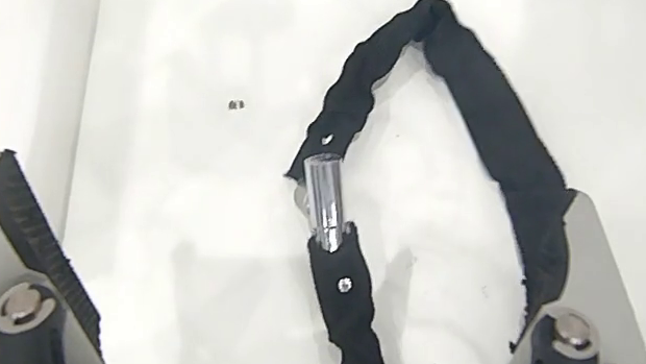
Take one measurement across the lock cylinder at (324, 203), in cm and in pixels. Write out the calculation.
Real span ≈ 5.0 cm
Opposite edges: (321, 153), (328, 251)
Apparent span = √((328 - 321)² + (251 - 153)²) = 98 px
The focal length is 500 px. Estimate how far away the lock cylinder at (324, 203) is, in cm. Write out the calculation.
Distance = focal length × real span / apparent span = 500 × 5.0 / 98 = 25.5 cm
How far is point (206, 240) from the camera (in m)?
0.28
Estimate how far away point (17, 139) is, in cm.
25.3
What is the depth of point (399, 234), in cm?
28.0
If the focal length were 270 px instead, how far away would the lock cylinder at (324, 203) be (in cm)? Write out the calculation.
Distance = focal length × real span / apparent span = 270 × 5.0 / 98 = 13.8 cm
